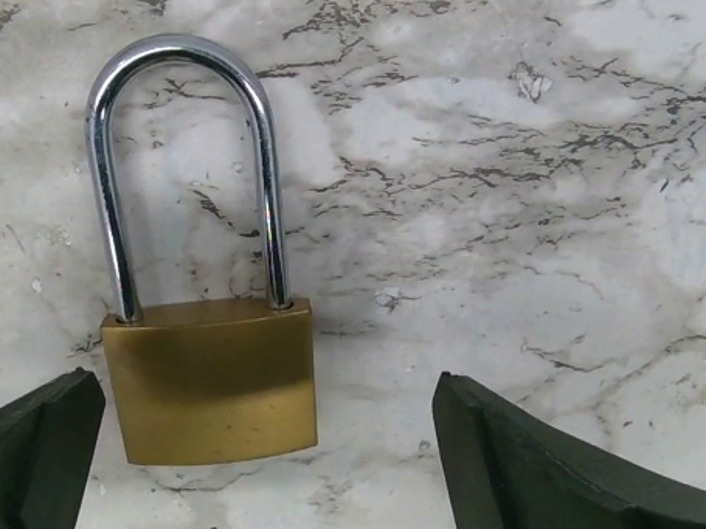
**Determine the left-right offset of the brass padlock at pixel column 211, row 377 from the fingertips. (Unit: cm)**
Left 1.6 cm.

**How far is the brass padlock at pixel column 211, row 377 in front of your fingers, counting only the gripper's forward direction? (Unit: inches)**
Roughly 0.5 in.

